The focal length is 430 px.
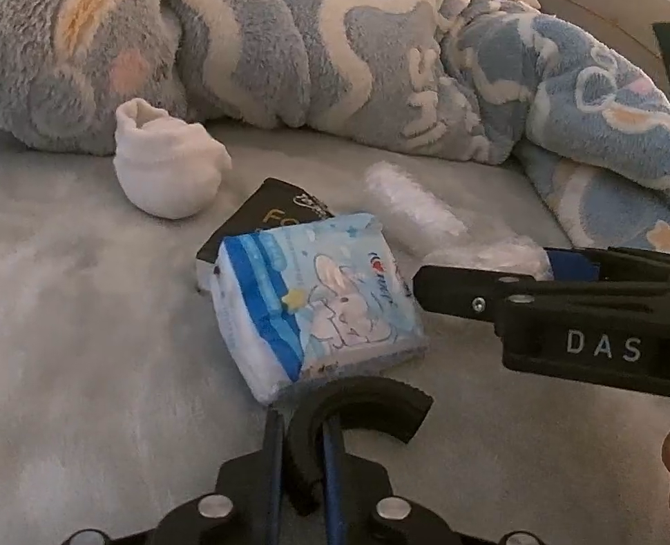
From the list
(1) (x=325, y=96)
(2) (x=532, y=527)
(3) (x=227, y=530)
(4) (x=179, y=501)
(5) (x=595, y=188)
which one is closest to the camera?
(3) (x=227, y=530)

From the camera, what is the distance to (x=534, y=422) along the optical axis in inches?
6.11

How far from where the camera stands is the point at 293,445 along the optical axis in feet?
0.332

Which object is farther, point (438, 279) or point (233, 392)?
point (438, 279)

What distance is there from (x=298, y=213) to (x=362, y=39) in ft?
0.464

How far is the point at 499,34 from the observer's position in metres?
0.322

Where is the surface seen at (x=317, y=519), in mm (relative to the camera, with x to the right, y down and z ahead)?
(-4, 67, 102)

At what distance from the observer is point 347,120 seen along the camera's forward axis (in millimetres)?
273

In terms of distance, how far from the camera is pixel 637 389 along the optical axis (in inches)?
3.34

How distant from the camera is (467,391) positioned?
15.7 cm

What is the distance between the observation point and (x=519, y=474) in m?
0.134

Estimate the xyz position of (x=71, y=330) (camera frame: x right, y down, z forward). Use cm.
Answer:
(-8.8, 1.8, 12.1)

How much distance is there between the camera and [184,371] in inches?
4.94

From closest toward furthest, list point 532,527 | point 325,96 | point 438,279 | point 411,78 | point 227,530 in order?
point 227,530 → point 532,527 → point 438,279 → point 325,96 → point 411,78

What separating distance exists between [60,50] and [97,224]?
83 millimetres

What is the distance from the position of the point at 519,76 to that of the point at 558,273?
9.10 inches

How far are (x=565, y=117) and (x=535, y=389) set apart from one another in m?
0.242

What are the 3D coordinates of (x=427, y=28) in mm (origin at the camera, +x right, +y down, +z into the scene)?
(75, -191, 287)

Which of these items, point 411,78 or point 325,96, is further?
point 411,78

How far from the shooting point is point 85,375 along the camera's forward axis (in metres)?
0.112

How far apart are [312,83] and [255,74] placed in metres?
0.036

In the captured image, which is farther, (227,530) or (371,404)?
(371,404)

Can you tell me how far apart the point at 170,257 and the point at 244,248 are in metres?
0.052
